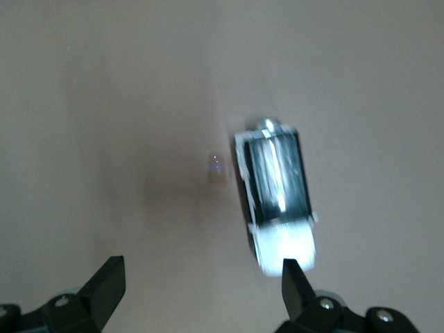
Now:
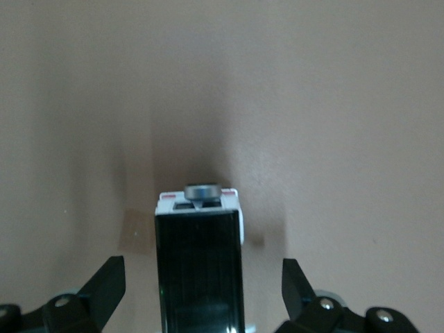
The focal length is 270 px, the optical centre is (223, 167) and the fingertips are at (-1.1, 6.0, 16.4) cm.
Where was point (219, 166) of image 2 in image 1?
[271, 111]
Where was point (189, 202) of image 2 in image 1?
[259, 131]
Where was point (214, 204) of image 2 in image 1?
[277, 130]
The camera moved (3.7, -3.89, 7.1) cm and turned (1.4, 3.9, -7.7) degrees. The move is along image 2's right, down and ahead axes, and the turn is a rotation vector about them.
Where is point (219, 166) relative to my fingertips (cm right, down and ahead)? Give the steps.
Match in image 1: (271, 111)
Lens distortion: small
Without the rotation = (271, 111) rotated by (-1.4, -3.9, 7.7) degrees = (259, 124)
Shift in y = 124 - 166 = -42 px
Pixels from centre = 124 - 167 = -43 px
Depth = (focal length * move down - pixels from centre * move ahead) / shift = (270 * (-3.89) - (-43) * 7.1) / (-42) = (-1050.3 - (-305.3)) / (-42) = -745 / (-42) = 17.7 cm
Right of the camera = (x - centre x) * depth / focal length = (219 - 223) * 17.7 / 270 = -0.3 cm
Down from the camera = (y - centre y) * depth / focal length = (166 - 167) * 17.7 / 270 = -0.1 cm
From the fingertips = (right, down, depth) - fingertips = (-0.3, -0.1, 17.7) - (-1.1, 6.0, 16.4) = (0.8, -6.1, 1.3) cm
Is that point where the fingertips would close? no
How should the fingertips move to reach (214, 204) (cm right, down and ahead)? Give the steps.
Match in image 1: (277, 130)
Lens distortion: small
Without the rotation = (277, 130) rotated by (-1.4, -3.9, 7.7) degrees = (262, 143)
Shift in y = 143 - 204 = -61 px
Pixels from centre = 143 - 167 = -24 px
Depth = (focal length * move down - pixels from centre * move ahead) / shift = (270 * (-3.89) - (-24) * 7.1) / (-61) = (-1050.3 - (-170.4)) / (-61) = -879.9 / (-61) = 14.4 cm
Right of the camera = (x - centre x) * depth / focal length = (214 - 223) * 14.4 / 270 = -0.5 cm
Down from the camera = (y - centre y) * depth / focal length = (204 - 167) * 14.4 / 270 = 2.0 cm
From the fingertips = (right, down, depth) - fingertips = (-0.5, 2.0, 14.4) - (-1.1, 6.0, 16.4) = (0.6, -4.0, -2.0) cm
Is that point where the fingertips would close? no
